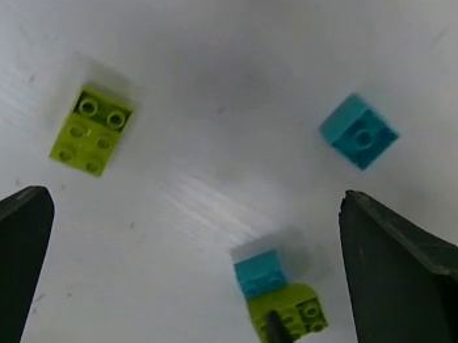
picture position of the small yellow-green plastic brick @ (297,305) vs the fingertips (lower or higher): Lower.
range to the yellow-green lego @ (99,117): 0.284 m.
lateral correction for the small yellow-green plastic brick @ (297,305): 0.064 m to the right.
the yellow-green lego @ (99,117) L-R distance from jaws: 0.055 m to the left.
